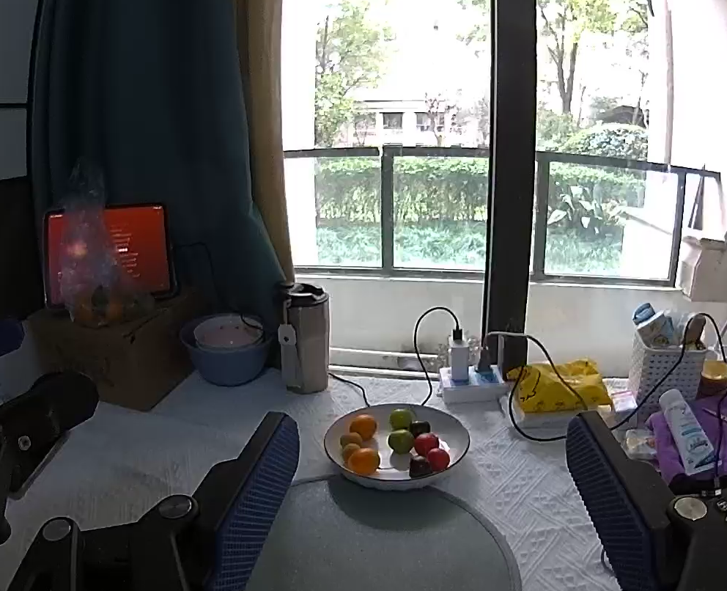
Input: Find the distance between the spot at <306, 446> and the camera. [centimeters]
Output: About 56.8 centimeters
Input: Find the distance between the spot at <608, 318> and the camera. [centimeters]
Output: About 196.8 centimeters
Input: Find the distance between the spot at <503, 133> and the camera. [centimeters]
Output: About 65.2 centimeters
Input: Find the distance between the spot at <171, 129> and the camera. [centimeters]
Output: About 72.5 centimeters
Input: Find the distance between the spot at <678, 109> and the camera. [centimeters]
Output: About 169.1 centimeters
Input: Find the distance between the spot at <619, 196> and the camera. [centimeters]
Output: About 193.4 centimeters
